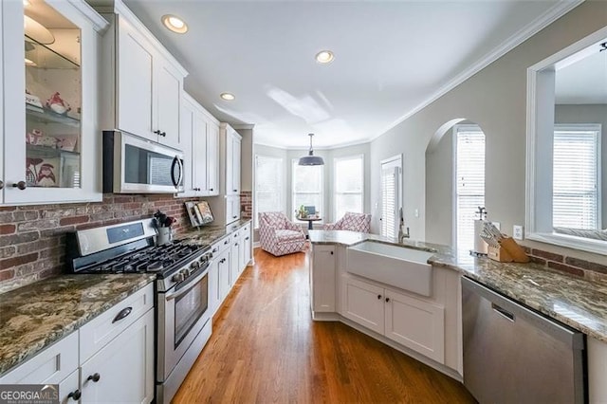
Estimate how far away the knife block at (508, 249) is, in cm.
192.9
